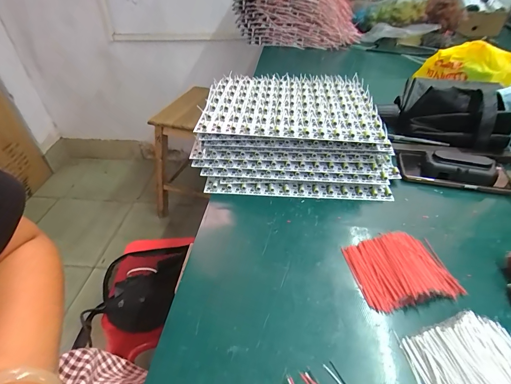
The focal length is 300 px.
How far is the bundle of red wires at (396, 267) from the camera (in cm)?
35.7
